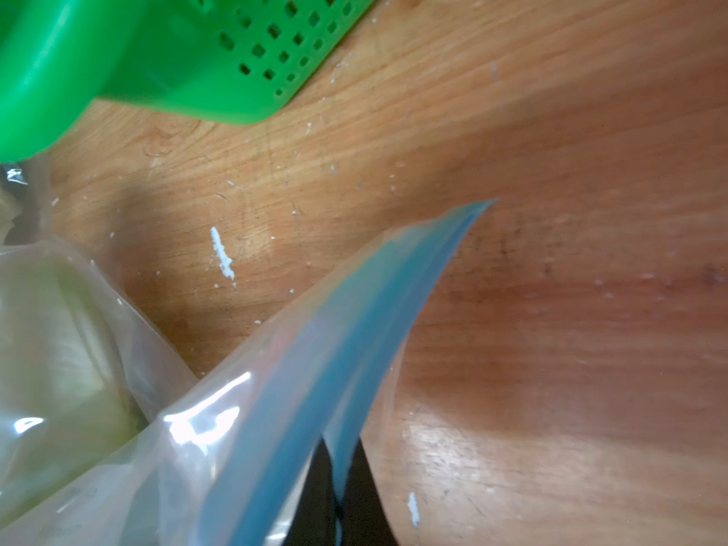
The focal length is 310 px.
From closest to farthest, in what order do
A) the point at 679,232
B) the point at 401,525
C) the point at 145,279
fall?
the point at 679,232
the point at 401,525
the point at 145,279

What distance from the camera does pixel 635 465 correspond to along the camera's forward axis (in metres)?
0.106

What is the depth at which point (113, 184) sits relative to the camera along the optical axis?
0.594 ft

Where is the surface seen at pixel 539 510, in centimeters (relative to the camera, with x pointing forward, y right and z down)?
(11.5, 6.1, 7.8)

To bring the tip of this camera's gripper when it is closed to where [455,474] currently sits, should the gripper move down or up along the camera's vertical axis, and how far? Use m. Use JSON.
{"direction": "down", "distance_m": 0.024}

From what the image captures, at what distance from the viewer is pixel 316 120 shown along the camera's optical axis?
135 mm

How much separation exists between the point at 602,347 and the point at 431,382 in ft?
0.187

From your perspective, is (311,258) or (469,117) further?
(311,258)

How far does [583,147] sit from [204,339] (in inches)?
7.27

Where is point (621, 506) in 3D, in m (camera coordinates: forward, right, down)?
(0.108, 0.082, 0.070)

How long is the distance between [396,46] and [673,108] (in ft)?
0.299

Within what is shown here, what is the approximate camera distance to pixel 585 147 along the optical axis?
10.5 centimetres

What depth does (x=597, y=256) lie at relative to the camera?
0.106m

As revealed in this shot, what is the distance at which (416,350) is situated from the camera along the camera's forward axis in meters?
0.126

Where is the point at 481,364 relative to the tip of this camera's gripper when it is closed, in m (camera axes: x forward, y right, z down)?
(0.023, 0.051, -0.017)

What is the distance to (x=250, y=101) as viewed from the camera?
110 millimetres

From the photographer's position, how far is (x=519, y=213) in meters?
0.112

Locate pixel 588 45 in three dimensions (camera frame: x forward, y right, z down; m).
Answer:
(0.103, 0.072, -0.068)

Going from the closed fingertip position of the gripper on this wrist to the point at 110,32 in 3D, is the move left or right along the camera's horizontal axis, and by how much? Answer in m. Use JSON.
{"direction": "left", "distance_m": 0.035}

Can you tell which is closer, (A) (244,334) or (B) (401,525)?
(B) (401,525)

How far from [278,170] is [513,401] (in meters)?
0.132

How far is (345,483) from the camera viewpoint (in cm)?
7.1

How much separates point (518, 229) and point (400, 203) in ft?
0.142

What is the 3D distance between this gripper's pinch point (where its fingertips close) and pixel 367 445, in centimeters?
4.5

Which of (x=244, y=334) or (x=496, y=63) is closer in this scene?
(x=496, y=63)

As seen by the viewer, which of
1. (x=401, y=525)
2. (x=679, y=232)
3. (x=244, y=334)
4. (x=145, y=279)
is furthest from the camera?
(x=145, y=279)
